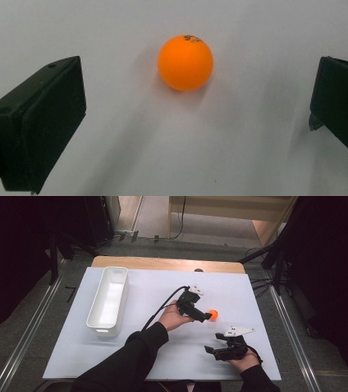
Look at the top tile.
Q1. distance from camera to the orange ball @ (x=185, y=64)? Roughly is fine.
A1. ~0.16 meters

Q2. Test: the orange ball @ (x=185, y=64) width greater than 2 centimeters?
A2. yes

